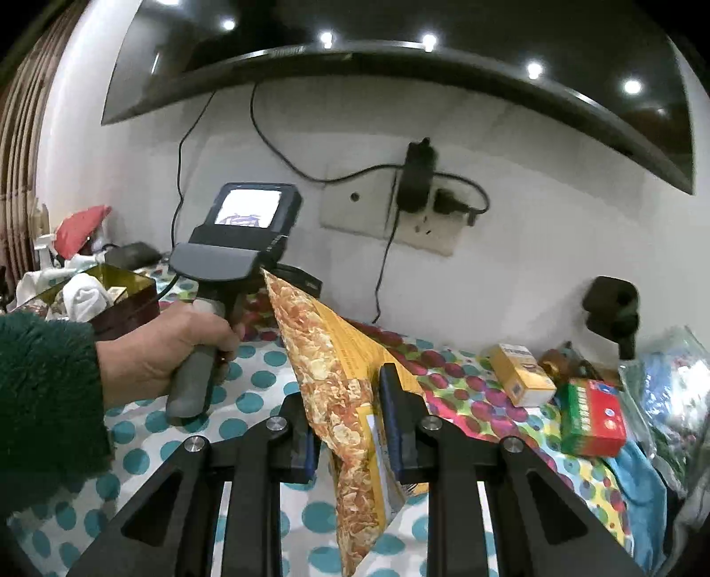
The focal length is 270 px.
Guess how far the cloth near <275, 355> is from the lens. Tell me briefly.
Close to 272 mm.
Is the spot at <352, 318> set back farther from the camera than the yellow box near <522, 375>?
Yes.
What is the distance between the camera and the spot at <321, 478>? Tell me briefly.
It's about 156 mm away.
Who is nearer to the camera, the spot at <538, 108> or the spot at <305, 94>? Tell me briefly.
The spot at <538, 108>, it seems.
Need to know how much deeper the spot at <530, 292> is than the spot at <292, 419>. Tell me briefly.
Just about 208 mm.
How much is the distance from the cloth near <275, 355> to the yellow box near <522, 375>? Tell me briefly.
Looks like 263 mm.
